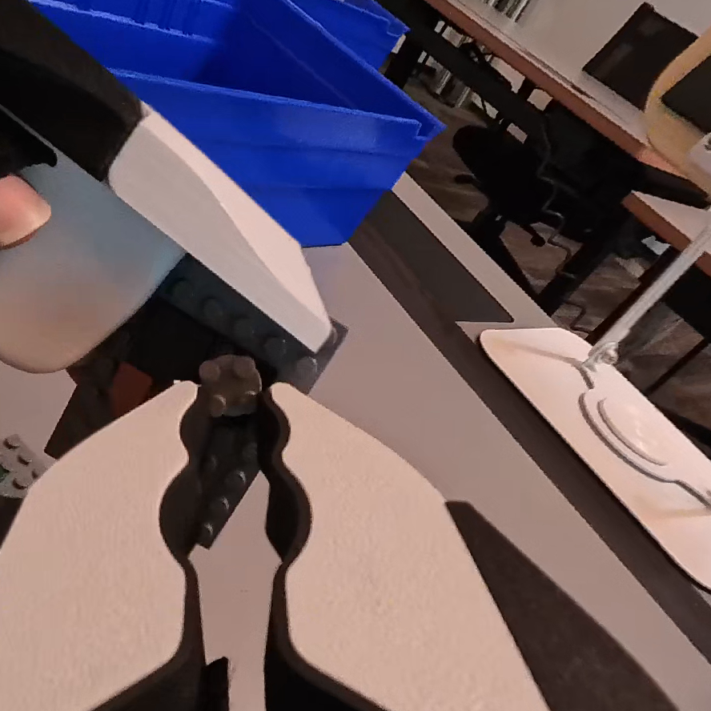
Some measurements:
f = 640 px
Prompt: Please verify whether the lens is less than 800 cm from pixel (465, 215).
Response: yes

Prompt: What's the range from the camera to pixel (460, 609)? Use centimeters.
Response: 7.8 cm

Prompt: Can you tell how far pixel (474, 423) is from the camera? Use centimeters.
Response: 41.0 cm

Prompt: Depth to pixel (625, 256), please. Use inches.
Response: 168.8 in

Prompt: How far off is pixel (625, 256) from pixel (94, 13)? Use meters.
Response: 4.226 m

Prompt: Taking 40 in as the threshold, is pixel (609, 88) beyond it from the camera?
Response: yes

